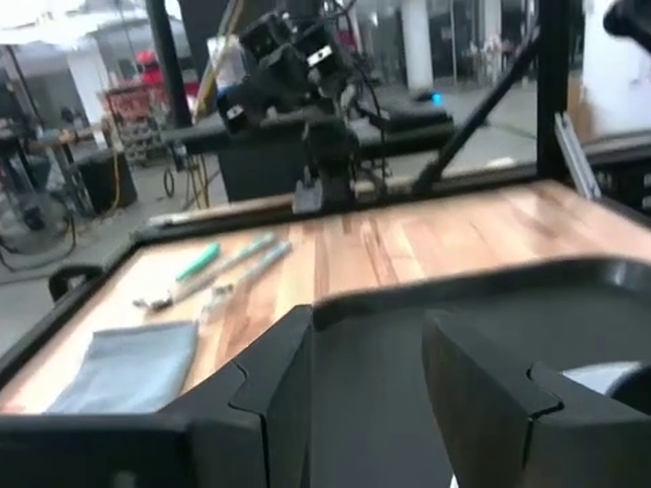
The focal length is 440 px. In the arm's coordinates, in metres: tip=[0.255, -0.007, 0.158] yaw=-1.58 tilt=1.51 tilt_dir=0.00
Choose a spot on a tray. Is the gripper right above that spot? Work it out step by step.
Tray: pixel (502, 319)
Spot straight below the gripper: below the image
Offset right in the image ≈ 0.120 m
Offset up in the image ≈ 0.249 m
Image right, in the arm's axes = (cos(yaw), sin(yaw)) = (cos(-1.58), sin(-1.58)) = (-0.009, -1.000)
Image up, in the arm's axes = (-sin(yaw), cos(yaw)) = (1.000, -0.009)
Move = offset right × image right + offset up × image up = 0.120 × (-0.009, -1.000) + 0.249 × (1.000, -0.009) = (0.248, -0.122) m
New position = tip + move = (0.255, -0.007) + (0.248, -0.122) = (0.503, -0.129) m
Length of the move = √(0.248² + (-0.122)²) = 0.276 m
Lined up (within 0.02 m)? 0.276 ≥ 0.02, so no
